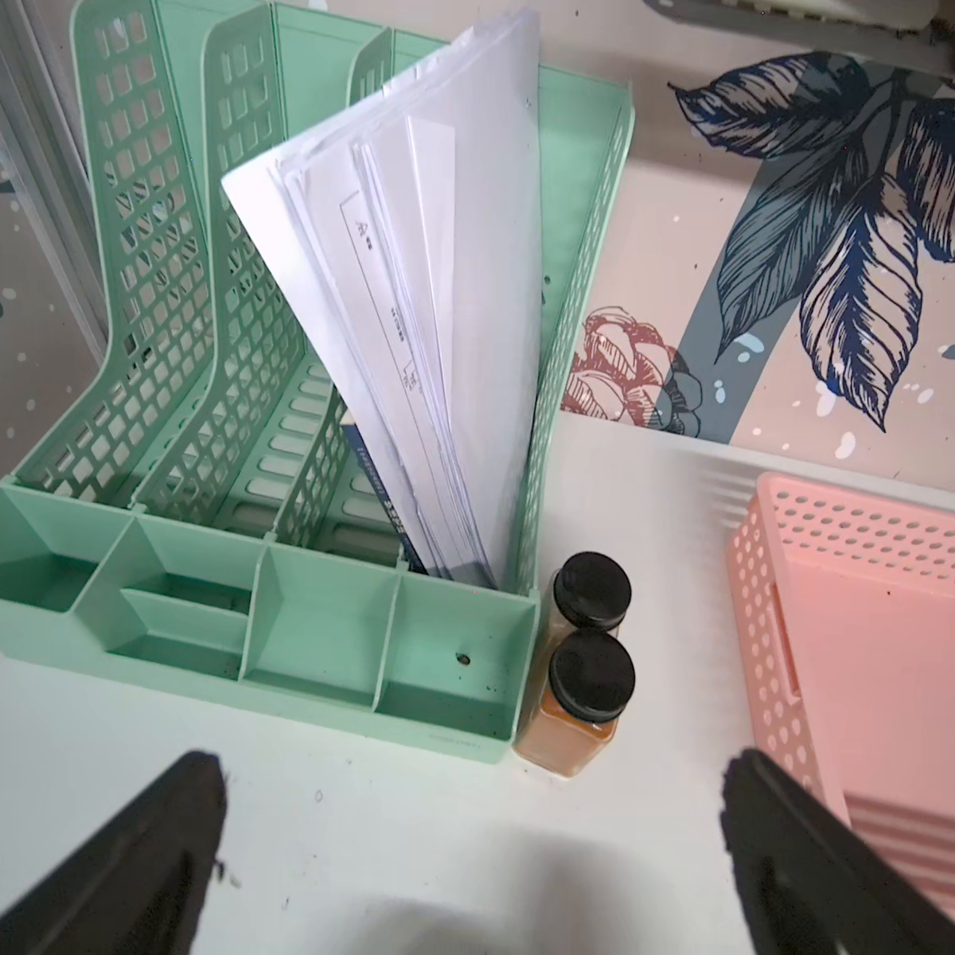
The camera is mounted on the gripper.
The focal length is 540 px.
Estimate how far from the lens the green file organiser at (232, 628) is. (Unit: meters)
Answer:
0.33
sideways offset the green file organiser at (232, 628) vs gripper
(Unit: meters)
Answer:
0.15 left
